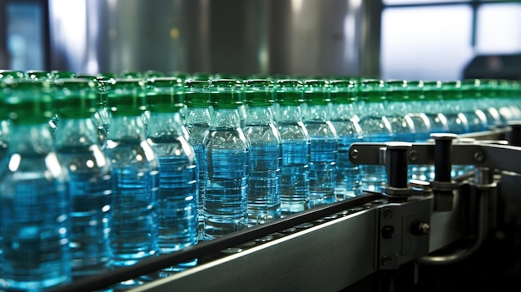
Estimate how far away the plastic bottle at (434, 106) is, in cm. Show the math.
Edges: (430, 81), (438, 132)
Actual span ≈ 16.5 cm
Apparent span = √((438 − 430)² + (132 − 81)²) = 52 px
Focal length ≈ 610 px
Distance = focal length × actual span ÷ apparent span = 610 × 16.5 ÷ 52 = 193.6 cm
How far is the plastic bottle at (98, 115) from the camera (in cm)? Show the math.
Edges: (76, 75), (104, 149)
Actual span ≈ 14.9 cm
Apparent span = √((104 − 76)² + (149 − 75)²) = 79 px
Distance = focal length × actual span ÷ apparent span = 610 × 14.9 ÷ 79 = 115.1 cm
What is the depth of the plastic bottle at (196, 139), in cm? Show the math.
Edges: (202, 80), (198, 239)
Actual span ≈ 31.2 cm
Apparent span = √((202 − 198)² + (239 − 80)²) = 159 px
Distance = focal length × actual span ÷ apparent span = 610 × 31.2 ÷ 159 = 119.7 cm
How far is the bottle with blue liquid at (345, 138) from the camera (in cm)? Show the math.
Edges: (343, 80), (351, 197)
Actual span ≈ 29.8 cm
Apparent span = √((351 − 343)² + (197 − 80)²) = 117 px
Distance = focal length × actual span ÷ apparent span = 610 × 29.8 ÷ 117 = 155.4 cm
